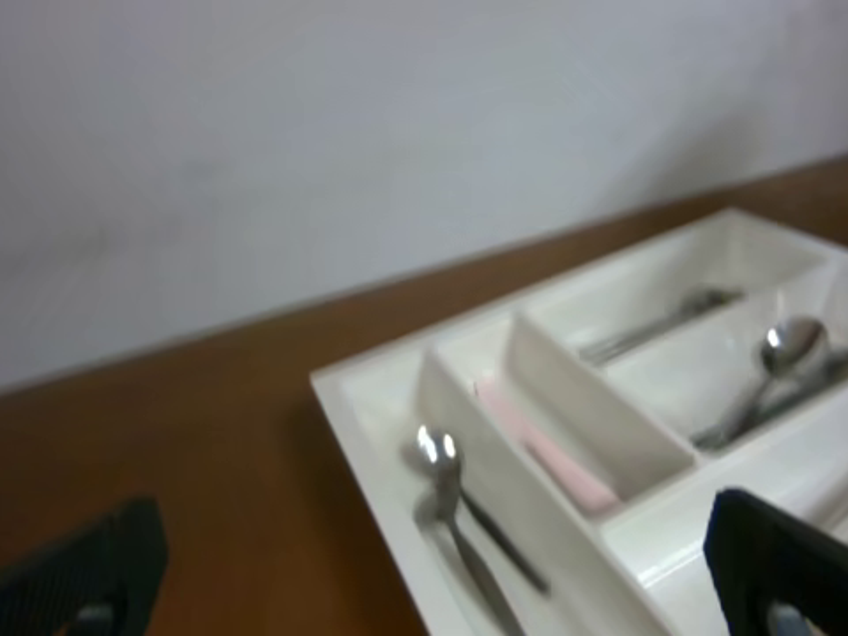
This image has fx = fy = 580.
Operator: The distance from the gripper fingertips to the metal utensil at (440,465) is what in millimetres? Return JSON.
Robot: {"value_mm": 304}
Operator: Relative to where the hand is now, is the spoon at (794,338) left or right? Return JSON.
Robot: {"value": "right"}
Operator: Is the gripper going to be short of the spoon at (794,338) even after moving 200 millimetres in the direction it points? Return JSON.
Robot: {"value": true}
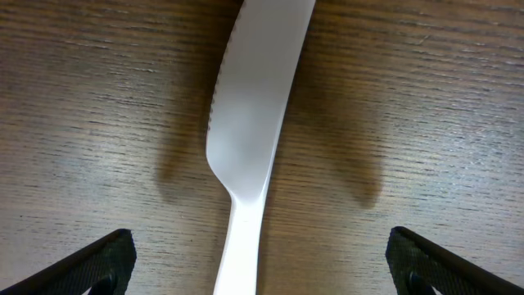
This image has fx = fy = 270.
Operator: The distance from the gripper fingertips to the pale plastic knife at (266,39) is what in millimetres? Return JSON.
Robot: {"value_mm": 67}
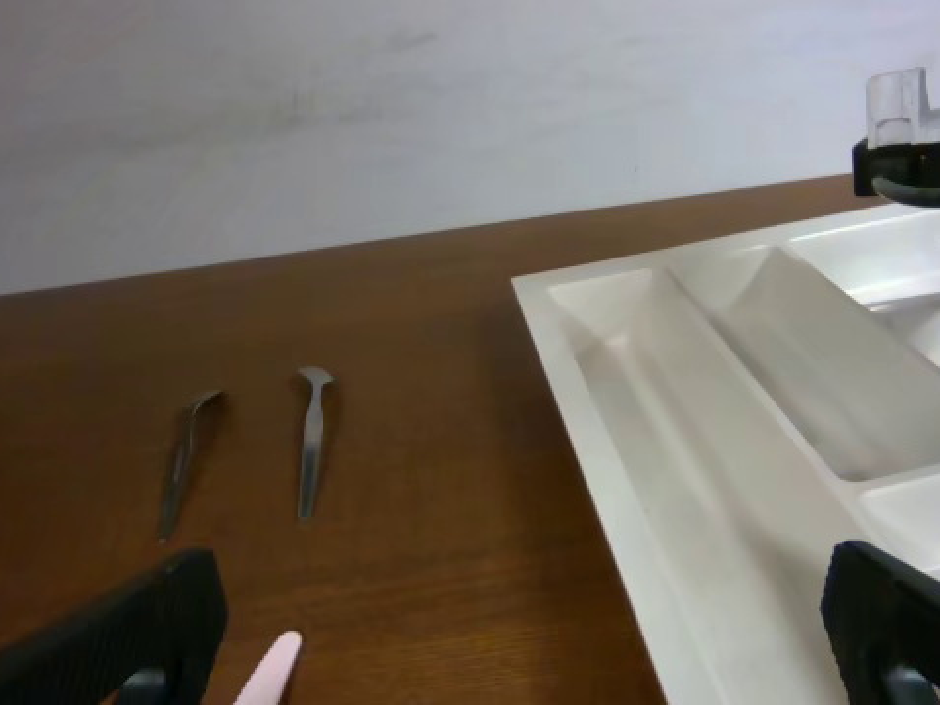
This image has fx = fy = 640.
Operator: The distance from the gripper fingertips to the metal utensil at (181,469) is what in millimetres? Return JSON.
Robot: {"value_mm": 344}
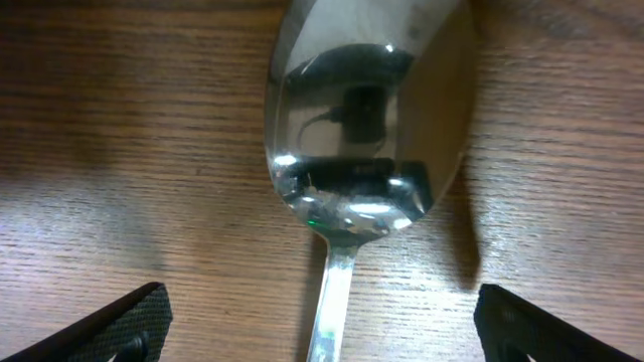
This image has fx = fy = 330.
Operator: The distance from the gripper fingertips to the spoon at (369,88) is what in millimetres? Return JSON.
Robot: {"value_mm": 61}
